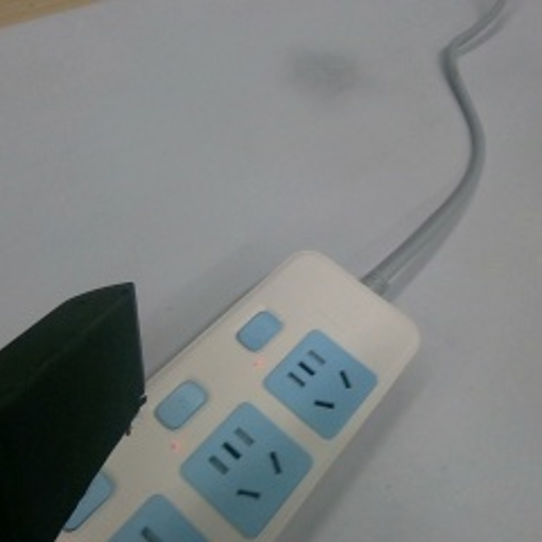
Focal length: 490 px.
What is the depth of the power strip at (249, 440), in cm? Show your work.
True size ≈ 7.2 cm
Edge pixels: (158, 372), (313, 489)
Apparent size = sqrt((313 - 158)^2 + (489 - 372)^2) = 194 px
Depth = focal length * true size / apparent size = 490 * 7.2 / 194 = 18.2 cm
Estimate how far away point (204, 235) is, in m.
0.261
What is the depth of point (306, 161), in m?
0.305
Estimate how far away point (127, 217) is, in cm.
25.9
